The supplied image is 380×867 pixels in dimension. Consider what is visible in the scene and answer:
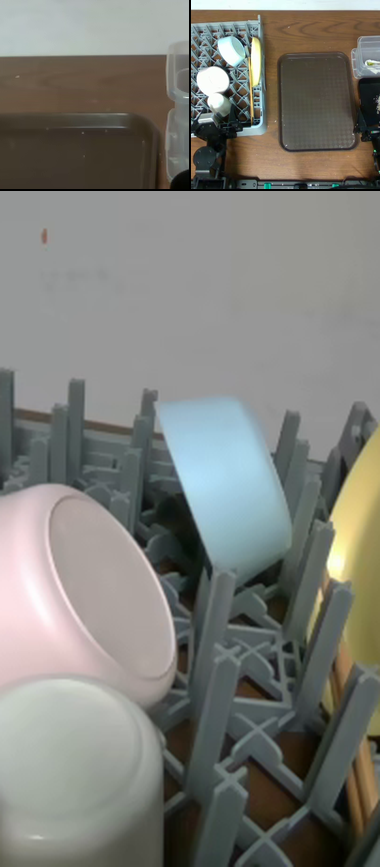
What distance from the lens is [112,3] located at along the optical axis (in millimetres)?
588

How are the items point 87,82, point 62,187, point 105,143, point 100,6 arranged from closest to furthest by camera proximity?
point 62,187
point 105,143
point 87,82
point 100,6

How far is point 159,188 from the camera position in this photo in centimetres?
32.1

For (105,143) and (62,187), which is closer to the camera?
(62,187)

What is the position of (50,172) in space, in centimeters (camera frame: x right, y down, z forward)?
(-4.6, 8.4, 36.6)

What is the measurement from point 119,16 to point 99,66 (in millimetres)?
97

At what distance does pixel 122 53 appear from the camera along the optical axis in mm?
629

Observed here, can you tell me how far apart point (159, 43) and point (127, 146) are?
0.919 ft

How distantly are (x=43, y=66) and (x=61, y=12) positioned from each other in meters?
0.103

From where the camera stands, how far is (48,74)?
1.938 feet

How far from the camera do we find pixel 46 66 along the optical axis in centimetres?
62.3

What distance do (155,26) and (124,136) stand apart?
0.264 metres

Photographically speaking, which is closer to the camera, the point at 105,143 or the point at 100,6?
the point at 105,143

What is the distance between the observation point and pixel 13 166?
385 mm

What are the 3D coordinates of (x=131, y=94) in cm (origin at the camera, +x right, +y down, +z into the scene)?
(5.6, 0.0, 49.3)

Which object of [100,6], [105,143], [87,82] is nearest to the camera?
[105,143]

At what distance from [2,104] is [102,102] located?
0.494ft

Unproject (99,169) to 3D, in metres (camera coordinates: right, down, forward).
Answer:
(0.006, 0.080, 0.357)

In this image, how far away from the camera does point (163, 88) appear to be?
19.52 inches

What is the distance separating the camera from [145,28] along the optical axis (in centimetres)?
59.5

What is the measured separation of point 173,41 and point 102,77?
0.150 m

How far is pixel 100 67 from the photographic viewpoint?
587 mm
